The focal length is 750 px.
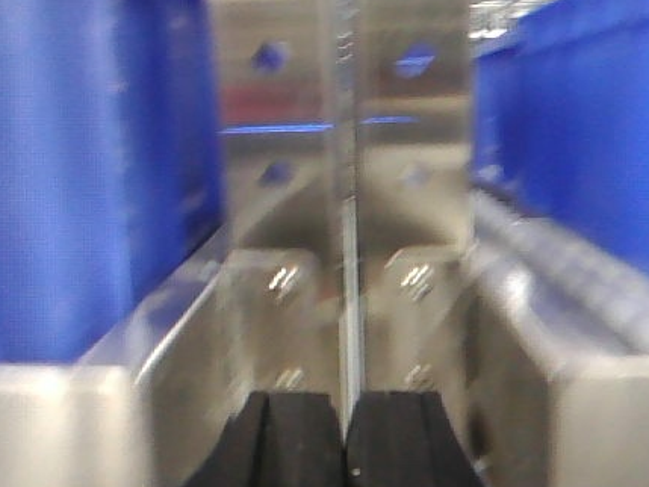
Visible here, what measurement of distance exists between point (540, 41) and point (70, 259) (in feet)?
1.258

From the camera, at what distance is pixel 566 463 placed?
0.706 feet

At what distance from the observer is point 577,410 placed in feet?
0.702

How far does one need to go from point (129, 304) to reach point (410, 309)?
0.120 metres

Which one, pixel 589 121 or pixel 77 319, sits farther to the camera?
pixel 589 121

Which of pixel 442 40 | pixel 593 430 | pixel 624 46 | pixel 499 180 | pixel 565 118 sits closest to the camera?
pixel 593 430

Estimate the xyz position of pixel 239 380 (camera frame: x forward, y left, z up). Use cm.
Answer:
(32.5, 3.7, -5.9)

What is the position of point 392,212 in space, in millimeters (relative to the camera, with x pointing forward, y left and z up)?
(323, -29, 13)

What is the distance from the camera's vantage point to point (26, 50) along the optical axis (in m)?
0.233

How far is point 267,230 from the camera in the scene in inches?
12.51

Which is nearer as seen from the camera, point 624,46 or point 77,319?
point 77,319

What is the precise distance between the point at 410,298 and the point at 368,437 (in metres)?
0.238

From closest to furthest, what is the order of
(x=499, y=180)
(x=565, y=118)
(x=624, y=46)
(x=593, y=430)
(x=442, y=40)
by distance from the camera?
(x=593, y=430), (x=442, y=40), (x=624, y=46), (x=565, y=118), (x=499, y=180)

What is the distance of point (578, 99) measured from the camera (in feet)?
1.456

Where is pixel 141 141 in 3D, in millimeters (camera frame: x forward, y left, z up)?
(306, 75, 42)

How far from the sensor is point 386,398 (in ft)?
0.336

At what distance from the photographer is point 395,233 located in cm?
32.7

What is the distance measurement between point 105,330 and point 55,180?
59mm

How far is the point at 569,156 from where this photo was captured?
0.469 m

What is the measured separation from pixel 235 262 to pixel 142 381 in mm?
101

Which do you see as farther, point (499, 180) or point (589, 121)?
point (499, 180)

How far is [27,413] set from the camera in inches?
8.27

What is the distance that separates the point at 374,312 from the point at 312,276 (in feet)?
0.111
